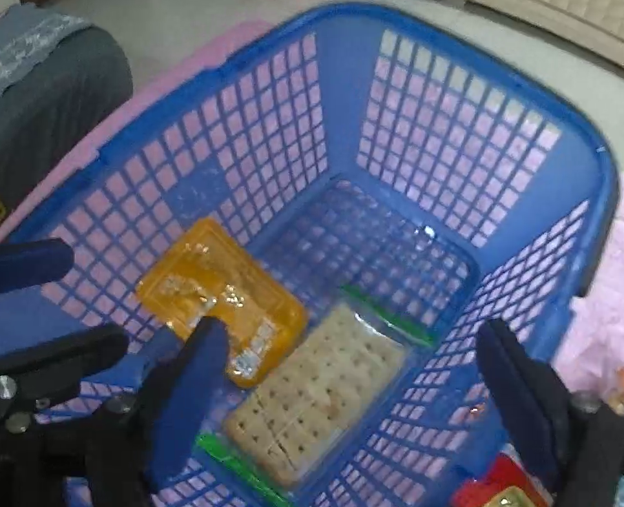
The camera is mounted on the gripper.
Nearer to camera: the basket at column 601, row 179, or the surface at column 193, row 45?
The basket at column 601, row 179.
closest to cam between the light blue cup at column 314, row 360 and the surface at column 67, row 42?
I can't spot any light blue cup.
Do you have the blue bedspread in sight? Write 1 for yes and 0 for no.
0
